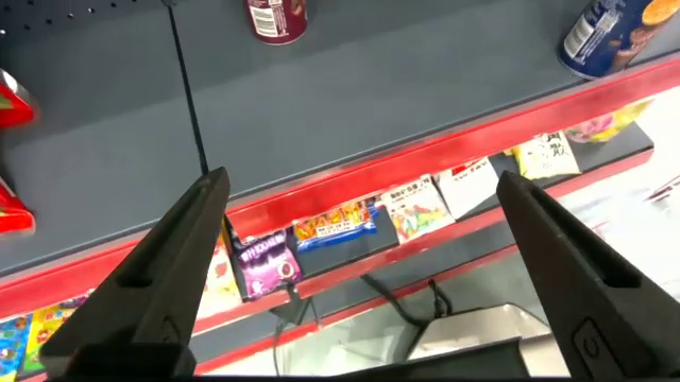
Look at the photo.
the spot at pixel [312, 116] z-depth (mm)	342
larger camera distance the spot at pixel [560, 110] or the spot at pixel [638, 252]	spot at pixel [638, 252]
the spot at pixel [292, 186] range from camera (mm)	312
